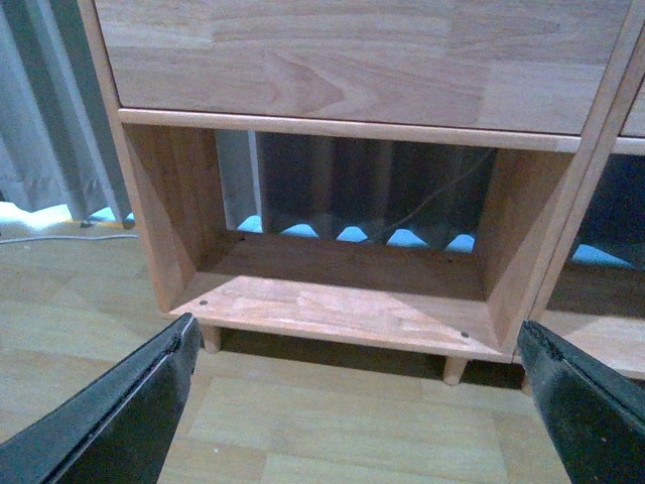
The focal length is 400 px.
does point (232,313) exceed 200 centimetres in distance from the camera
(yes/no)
No.
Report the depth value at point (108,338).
81.8 centimetres.
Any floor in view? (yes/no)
Yes.
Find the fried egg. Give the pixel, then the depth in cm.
I don't see a fried egg.
